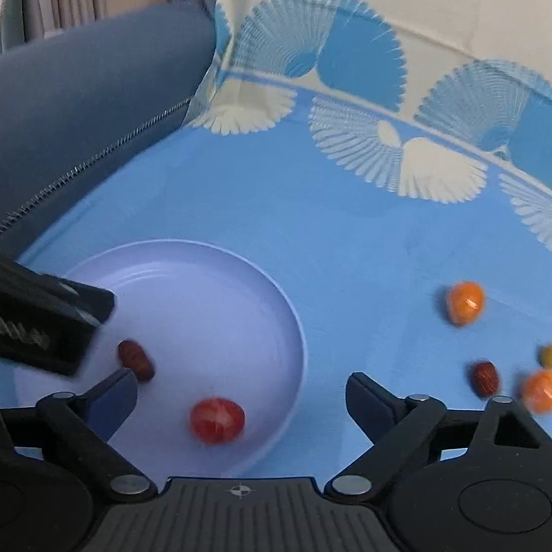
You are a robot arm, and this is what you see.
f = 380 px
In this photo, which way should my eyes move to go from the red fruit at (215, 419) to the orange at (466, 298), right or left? Right.
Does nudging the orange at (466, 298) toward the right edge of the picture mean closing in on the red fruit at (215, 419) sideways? No.
